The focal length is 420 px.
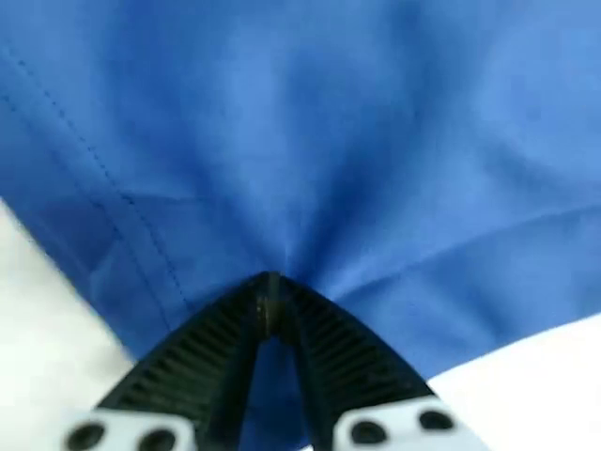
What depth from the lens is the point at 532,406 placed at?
0.16m

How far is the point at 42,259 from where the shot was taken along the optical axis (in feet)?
0.39

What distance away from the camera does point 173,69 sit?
106mm

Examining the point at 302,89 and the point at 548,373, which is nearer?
the point at 302,89

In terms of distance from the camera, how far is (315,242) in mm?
129

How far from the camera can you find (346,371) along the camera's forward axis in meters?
0.09

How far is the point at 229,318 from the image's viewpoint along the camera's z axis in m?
0.11

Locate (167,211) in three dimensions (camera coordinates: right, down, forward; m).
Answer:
(-0.037, -0.004, 0.119)

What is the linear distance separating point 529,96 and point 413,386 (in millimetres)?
89

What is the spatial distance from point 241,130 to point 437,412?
0.265ft

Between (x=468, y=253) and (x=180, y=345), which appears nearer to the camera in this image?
(x=180, y=345)

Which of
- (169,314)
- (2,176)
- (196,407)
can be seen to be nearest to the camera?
(196,407)

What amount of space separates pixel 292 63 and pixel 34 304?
103mm

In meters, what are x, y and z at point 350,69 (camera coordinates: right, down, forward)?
(0.013, -0.042, 0.114)

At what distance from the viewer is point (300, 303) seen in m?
0.11

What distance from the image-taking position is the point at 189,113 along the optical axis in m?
0.11

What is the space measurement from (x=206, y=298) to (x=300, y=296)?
0.03 m

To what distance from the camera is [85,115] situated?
0.347ft

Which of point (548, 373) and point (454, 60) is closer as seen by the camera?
point (454, 60)

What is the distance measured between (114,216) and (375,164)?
0.07 meters

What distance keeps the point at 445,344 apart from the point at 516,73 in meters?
0.09

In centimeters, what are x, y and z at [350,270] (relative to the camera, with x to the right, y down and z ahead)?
(1.6, 1.4, 13.2)

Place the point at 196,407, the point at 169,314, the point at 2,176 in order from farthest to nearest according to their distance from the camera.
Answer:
the point at 169,314
the point at 2,176
the point at 196,407
